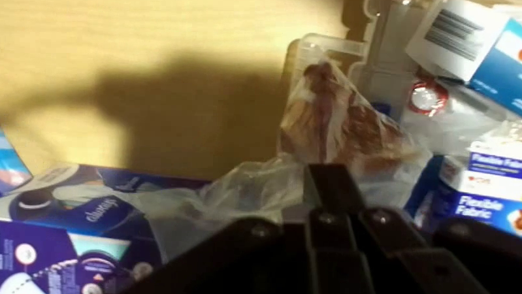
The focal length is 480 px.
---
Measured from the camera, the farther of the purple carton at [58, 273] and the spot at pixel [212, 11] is the spot at pixel [212, 11].
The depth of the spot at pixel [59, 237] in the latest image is 33.4 centimeters.
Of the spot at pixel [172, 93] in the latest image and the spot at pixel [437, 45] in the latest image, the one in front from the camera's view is the spot at pixel [437, 45] in the latest image.
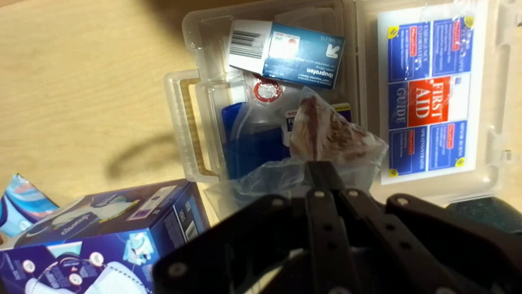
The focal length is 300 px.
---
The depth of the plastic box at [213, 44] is 32.6 centimeters.
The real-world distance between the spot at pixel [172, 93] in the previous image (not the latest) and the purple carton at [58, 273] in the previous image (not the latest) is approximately 18.4 centimeters.
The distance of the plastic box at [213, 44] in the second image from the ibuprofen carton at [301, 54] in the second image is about 9.8 centimeters.
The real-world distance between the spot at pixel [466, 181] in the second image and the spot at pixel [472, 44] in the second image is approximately 17.0 centimeters.
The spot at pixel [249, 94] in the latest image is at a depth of 37.0 centimeters.
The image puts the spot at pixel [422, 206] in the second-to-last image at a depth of 40.2 centimeters.
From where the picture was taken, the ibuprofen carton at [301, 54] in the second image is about 29.5 centimeters away.
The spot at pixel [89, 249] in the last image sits 31.9 centimeters from the camera.
